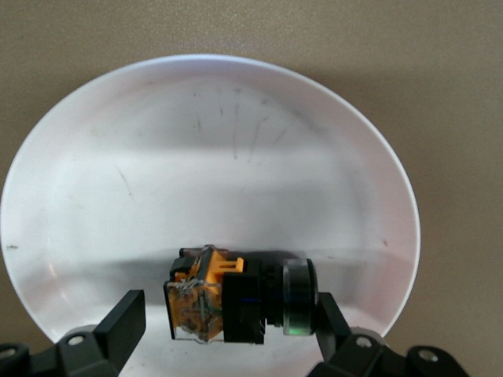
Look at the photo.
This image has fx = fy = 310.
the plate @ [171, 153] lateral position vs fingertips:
0.026 m left.
